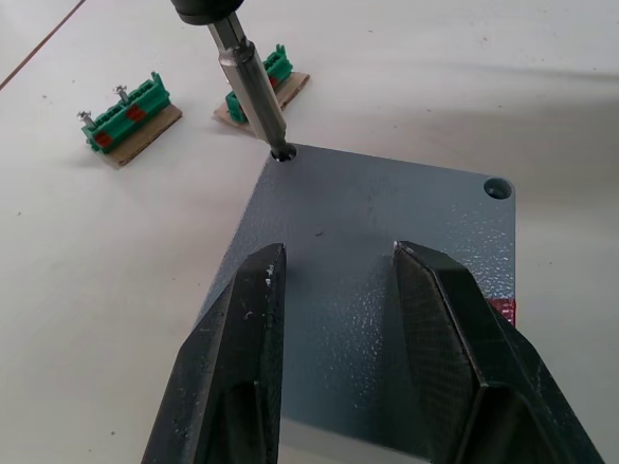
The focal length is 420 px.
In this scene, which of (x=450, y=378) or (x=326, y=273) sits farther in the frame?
(x=326, y=273)

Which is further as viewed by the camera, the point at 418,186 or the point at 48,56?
the point at 48,56

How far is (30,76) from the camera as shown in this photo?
25.5 cm

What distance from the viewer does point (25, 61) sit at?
26.6cm

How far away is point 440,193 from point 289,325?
0.054 meters

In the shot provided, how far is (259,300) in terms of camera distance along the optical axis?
0.233 feet

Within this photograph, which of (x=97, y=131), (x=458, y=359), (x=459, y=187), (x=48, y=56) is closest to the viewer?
(x=458, y=359)

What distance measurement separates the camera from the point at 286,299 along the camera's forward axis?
0.328 ft

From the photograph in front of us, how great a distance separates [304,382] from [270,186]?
54 millimetres

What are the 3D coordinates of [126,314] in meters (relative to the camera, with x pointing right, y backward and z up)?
(-0.073, -0.164, -0.033)

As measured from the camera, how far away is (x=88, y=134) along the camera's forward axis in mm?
195

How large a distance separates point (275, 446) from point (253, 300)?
0.024 m

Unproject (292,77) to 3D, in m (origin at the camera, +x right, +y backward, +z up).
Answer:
(-0.009, -0.231, 0.086)

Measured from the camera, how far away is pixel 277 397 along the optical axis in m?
0.074

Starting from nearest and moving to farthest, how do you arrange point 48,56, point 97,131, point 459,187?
1. point 459,187
2. point 97,131
3. point 48,56

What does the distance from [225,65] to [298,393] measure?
0.251ft

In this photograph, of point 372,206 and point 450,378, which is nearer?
point 450,378

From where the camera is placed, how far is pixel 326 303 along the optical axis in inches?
3.93

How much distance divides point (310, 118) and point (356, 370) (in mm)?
154

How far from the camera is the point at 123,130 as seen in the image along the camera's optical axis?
20.3 cm

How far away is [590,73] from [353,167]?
0.635 ft

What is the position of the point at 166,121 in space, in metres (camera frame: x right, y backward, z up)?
(-0.075, -0.217, 0.059)

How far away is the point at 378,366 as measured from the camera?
92mm
